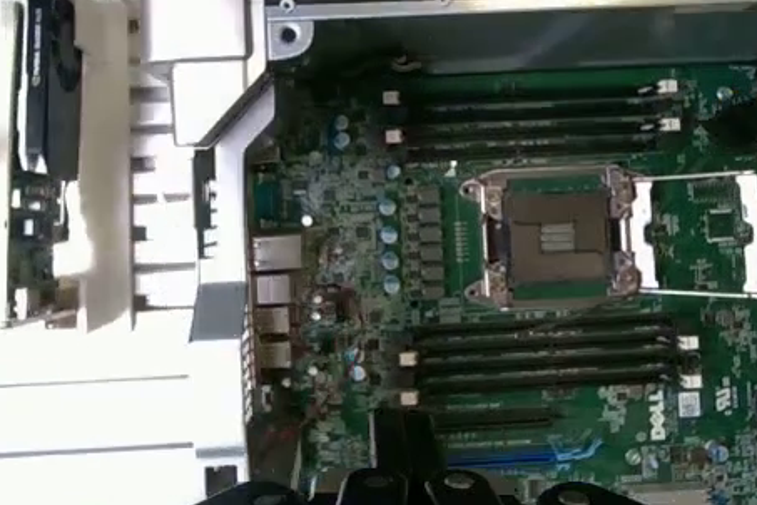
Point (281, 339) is 2.8 centimetres above the table.
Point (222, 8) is 17.0 centimetres above the table.
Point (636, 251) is 2.2 centimetres above the table.
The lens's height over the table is 37.8 centimetres.
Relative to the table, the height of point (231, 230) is 15.3 centimetres.
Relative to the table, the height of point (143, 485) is 0.0 centimetres.
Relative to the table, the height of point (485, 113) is 1.7 centimetres.
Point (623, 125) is 1.7 centimetres above the table.
